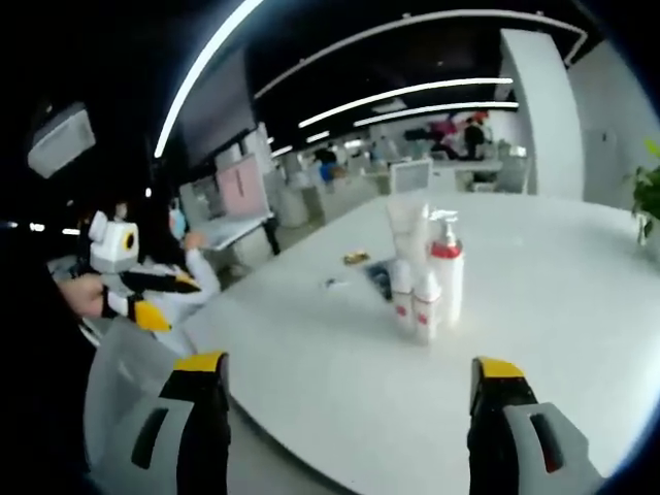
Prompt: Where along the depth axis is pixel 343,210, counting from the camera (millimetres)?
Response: ~3096 mm

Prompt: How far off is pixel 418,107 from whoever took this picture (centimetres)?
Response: ~376.1 cm

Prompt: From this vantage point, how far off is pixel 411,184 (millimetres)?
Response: ~1820 mm

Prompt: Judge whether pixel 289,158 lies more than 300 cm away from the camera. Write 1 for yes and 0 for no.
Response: 1

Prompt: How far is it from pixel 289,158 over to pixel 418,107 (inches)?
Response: ~128.8 in

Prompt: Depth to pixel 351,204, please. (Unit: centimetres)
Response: ~299.4 cm

